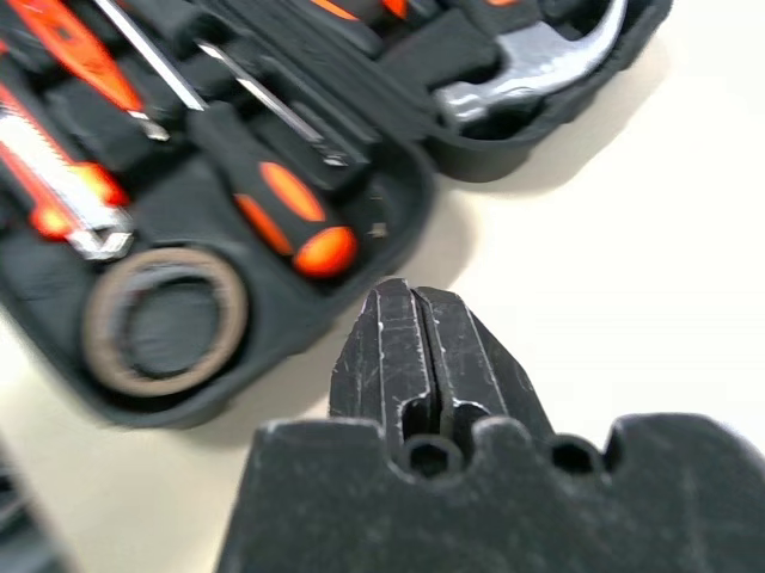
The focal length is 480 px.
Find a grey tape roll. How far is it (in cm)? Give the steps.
Pixel: (145, 273)
Opposite edges: (84, 322), (246, 322)
Size in the image = 246 - 84 = 162 px
Real size ≈ 5.4 cm
Distance from the camera = focal length · real size / size in the image = 480 · 5.4 / 162 = 16.0 cm
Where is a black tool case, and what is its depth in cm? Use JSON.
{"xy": [371, 106], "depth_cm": 18.2}
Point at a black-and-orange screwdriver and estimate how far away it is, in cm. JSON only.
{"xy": [54, 24], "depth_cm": 21.0}
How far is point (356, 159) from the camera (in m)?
0.185
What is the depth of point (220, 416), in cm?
15.8
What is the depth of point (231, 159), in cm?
17.9
